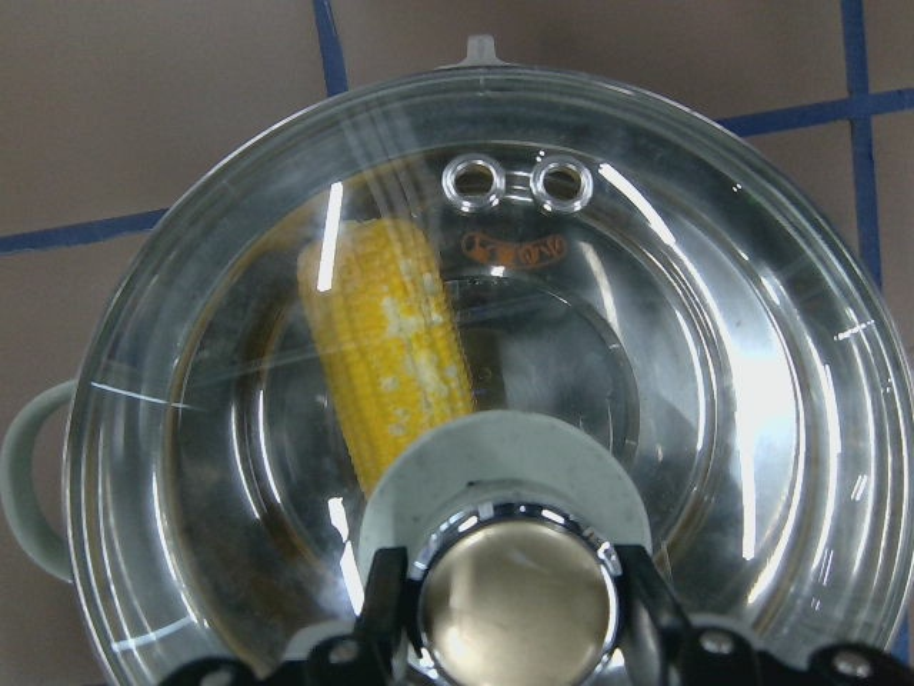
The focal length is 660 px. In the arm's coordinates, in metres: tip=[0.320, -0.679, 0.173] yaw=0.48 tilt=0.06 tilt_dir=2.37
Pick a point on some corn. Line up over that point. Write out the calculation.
Corn: pixel (379, 317)
Spot straight below the gripper: (508, 582)
Error right in the picture ≈ -0.039 m
Error up in the picture ≈ 0.063 m
Picture right, in the arm's axes = (cos(yaw), sin(yaw)) = (cos(0.48), sin(0.48)) = (0.887, 0.462)
Picture up, in the arm's axes = (-sin(yaw), cos(yaw)) = (-0.462, 0.887)
Move = error right · picture right + error up · picture up = -0.039 · (0.887, 0.462) + 0.063 · (-0.462, 0.887) = (-0.064, 0.038) m
New position = tip + move = (0.320, -0.679) + (-0.064, 0.038) = (0.256, -0.641) m
Length of the move = √((-0.064)² + 0.038²) = 0.074 m
Lined up to begin with (within 0.02 m)? 0.074 ≥ 0.02, so no
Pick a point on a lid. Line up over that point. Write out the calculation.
Lid: pixel (443, 246)
Spot straight below the gripper: (508, 582)
Error right in the picture ≈ -0.018 m
Error up in the picture ≈ 0.087 m
Picture right, in the arm's axes = (cos(yaw), sin(yaw)) = (cos(0.48), sin(0.48)) = (0.887, 0.462)
Picture up, in the arm's axes = (-sin(yaw), cos(yaw)) = (-0.462, 0.887)
Move = error right · picture right + error up · picture up = -0.018 · (0.887, 0.462) + 0.087 · (-0.462, 0.887) = (-0.056, 0.069) m
New position = tip + move = (0.320, -0.679) + (-0.056, 0.069) = (0.264, -0.610) m
Length of the move = √((-0.056)² + 0.069²) = 0.089 m
Lined up to begin with (within 0.02 m)? 0.089 ≥ 0.02, so no
